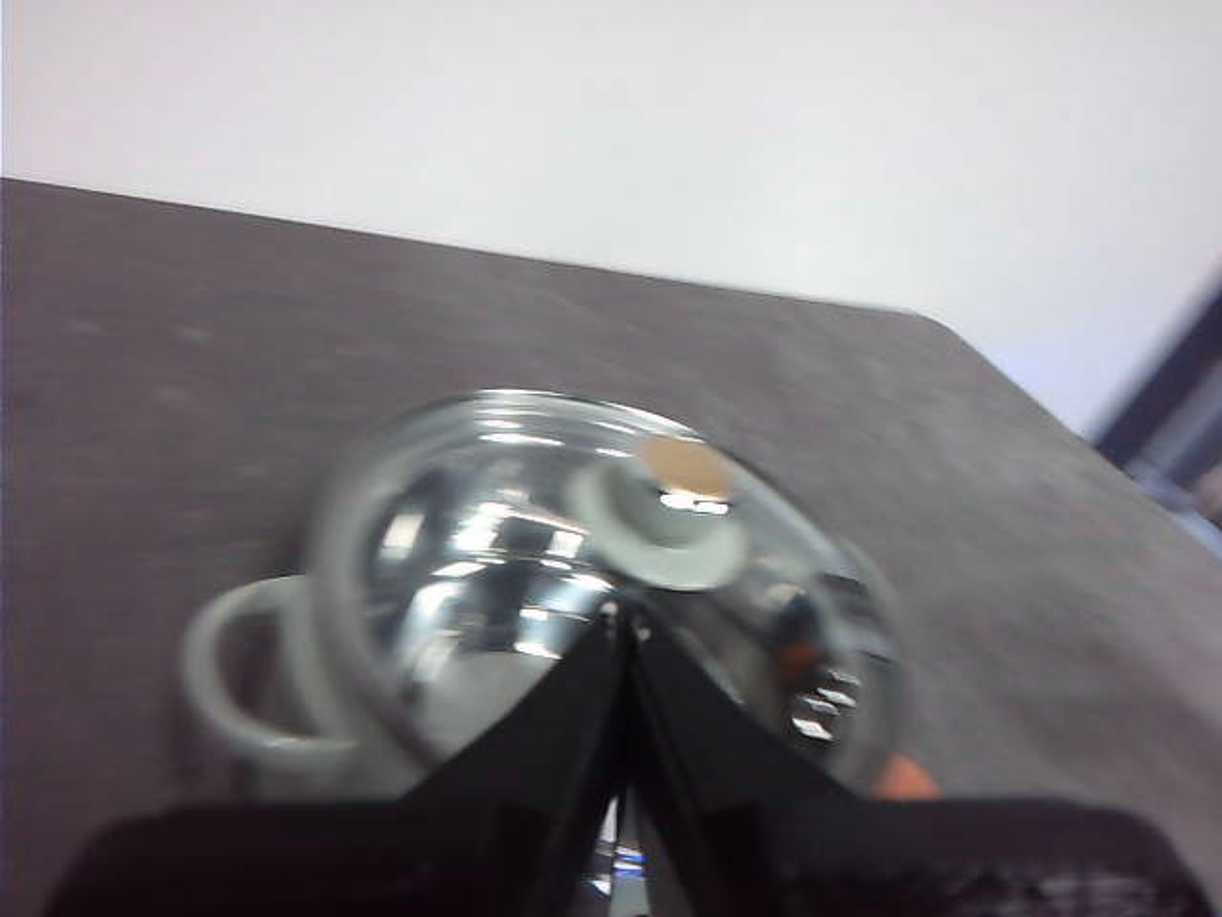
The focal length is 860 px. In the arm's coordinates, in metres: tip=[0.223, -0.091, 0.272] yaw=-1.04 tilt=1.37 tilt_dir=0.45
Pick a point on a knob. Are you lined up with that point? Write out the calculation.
Knob: at (659, 526)
Spot straight below the gripper: below the picture
Offset right in the picture ≈ 0.043 m
Offset up in the picture ≈ 0.149 m
Picture right, in the arm's axes = (cos(yaw), sin(yaw)) = (cos(-1.04), sin(-1.04)) = (0.506, -0.862)
Picture up, in the arm's axes = (-sin(yaw), cos(yaw)) = (0.862, 0.506)
Move = offset right * picture right + offset up * picture up = 0.043 * (0.506, -0.862) + 0.149 * (0.862, 0.506) = (0.150, 0.038) m
Target = tip + move = (0.223, -0.091) + (0.150, 0.038) = (0.373, -0.053) m
Length of the move = sqrt(0.150^2 + 0.038^2) = 0.155 m
Lined up (within 0.02 m)? 0.155 >= 0.02, so no
